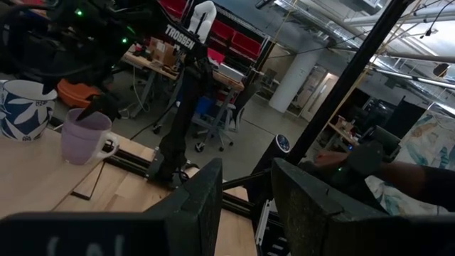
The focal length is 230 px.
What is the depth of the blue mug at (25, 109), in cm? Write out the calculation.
Physical size ≈ 12.6 cm
Opposite edges: (19, 140), (31, 81)
Apparent size = √((31 − 19)² + (140 − 81)²) = 60 px
Depth = focal length × physical size ÷ apparent size = 230 × 12.6 ÷ 60 = 48.3 cm
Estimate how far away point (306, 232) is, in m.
0.071
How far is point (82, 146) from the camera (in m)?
0.478
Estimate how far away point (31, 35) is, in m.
2.287
